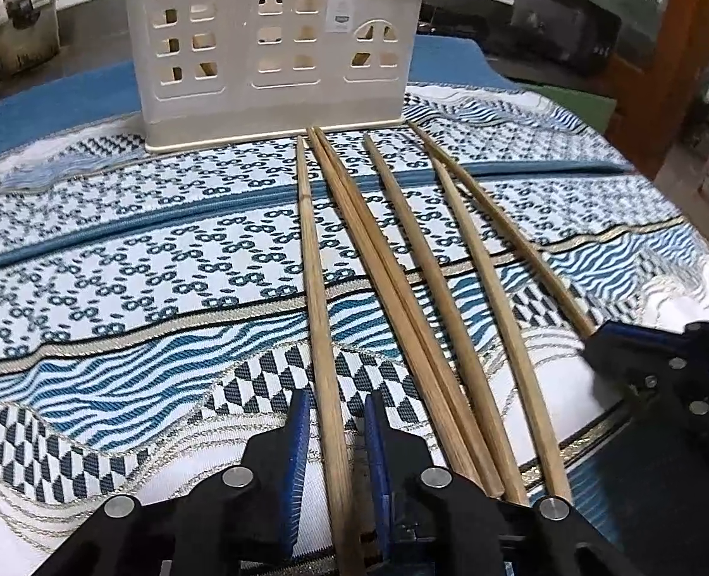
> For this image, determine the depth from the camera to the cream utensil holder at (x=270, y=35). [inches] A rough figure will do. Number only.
8
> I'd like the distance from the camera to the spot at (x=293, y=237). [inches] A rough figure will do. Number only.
7
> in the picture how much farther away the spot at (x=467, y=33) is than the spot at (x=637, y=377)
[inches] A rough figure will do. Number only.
27
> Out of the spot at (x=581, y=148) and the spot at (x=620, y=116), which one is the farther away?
spot at (x=620, y=116)
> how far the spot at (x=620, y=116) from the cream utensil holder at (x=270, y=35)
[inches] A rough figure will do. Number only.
48
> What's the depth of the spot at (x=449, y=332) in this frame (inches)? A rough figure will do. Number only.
6
